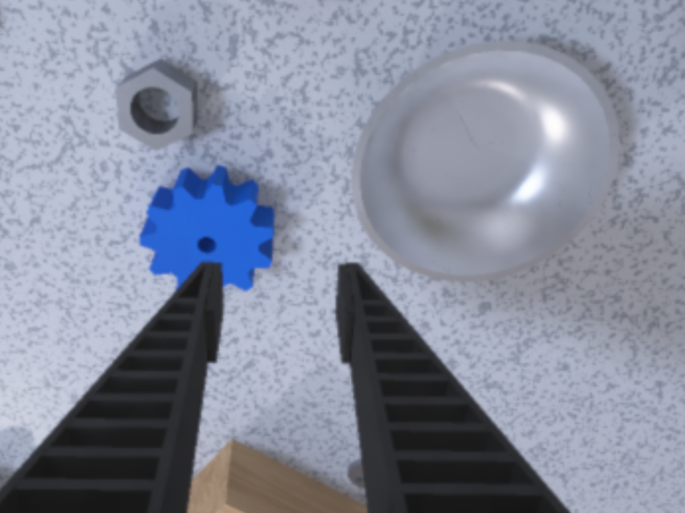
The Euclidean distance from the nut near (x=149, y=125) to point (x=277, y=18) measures 0.058 metres.
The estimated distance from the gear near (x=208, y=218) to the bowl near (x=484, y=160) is 0.104 metres.
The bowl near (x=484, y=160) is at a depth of 0.226 metres.
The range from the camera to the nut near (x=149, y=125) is 0.204 metres.
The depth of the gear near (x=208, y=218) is 0.215 metres.
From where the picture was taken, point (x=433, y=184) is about 0.230 metres away.
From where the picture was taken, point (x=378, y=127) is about 0.201 metres away.
